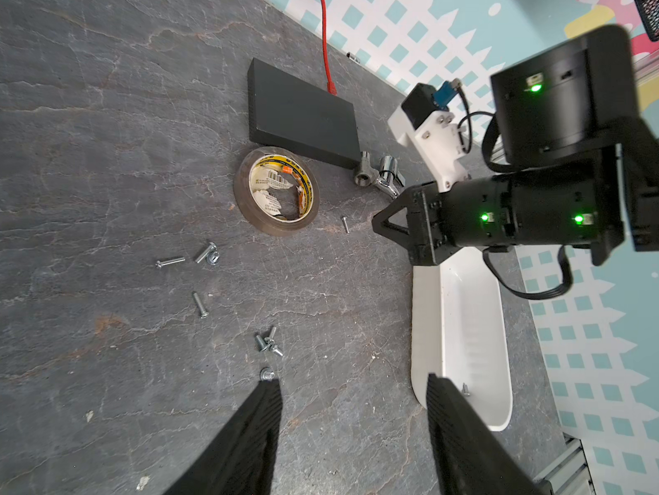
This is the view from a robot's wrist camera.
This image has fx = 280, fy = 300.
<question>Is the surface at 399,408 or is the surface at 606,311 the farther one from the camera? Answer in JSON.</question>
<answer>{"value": "surface at 606,311"}</answer>
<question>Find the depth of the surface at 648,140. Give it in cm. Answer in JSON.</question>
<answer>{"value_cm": 13.2}</answer>
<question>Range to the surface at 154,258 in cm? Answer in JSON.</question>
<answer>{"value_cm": 25.5}</answer>
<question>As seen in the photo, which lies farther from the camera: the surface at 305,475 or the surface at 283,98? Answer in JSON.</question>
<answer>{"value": "surface at 283,98"}</answer>
